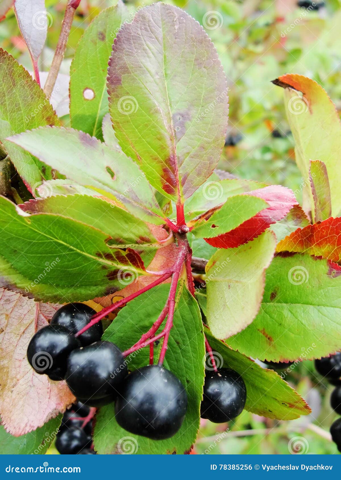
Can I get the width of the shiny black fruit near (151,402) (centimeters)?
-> 1.1 centimeters
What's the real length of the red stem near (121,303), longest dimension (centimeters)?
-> 2.0 centimeters
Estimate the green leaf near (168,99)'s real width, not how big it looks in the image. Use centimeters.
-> 2.2 centimeters
